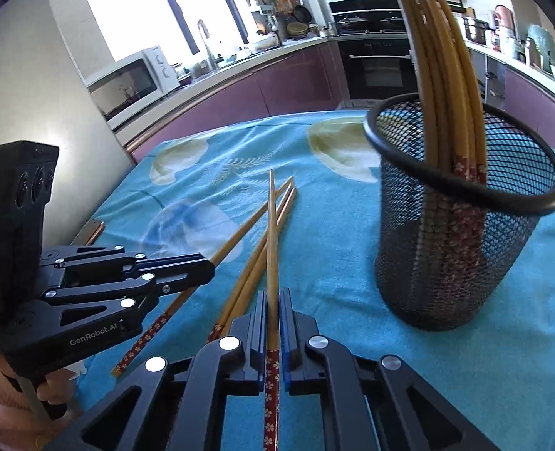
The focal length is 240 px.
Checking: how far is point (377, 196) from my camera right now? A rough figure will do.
around 18 centimeters

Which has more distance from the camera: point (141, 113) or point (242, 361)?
point (141, 113)

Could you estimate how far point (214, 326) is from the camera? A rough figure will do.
around 14 centimeters

